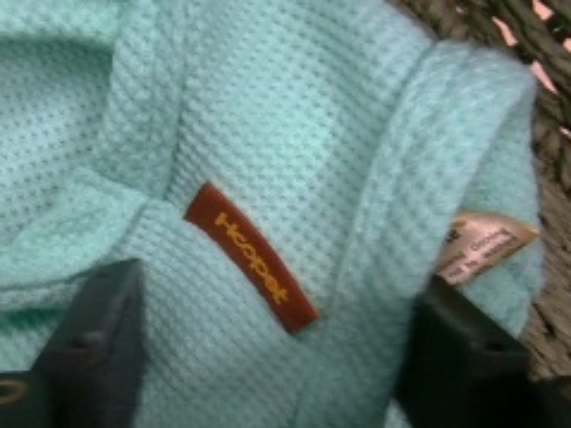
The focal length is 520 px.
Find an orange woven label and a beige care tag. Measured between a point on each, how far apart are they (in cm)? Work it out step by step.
Orange woven label: at (252, 259), depth ≈ 8.6 cm
Beige care tag: at (483, 245), depth ≈ 8.2 cm
Gap in the image plane ≈ 3.7 cm
Depth gap = 8.6 - 8.2 = 0.4 cm
Distance = sqrt(gap in the image plane^2 + depth gap^2) = sqrt(3.7^2 + 0.4^2) = 3.7 cm
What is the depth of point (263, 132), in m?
0.085
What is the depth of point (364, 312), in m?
0.081
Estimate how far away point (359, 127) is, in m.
0.080
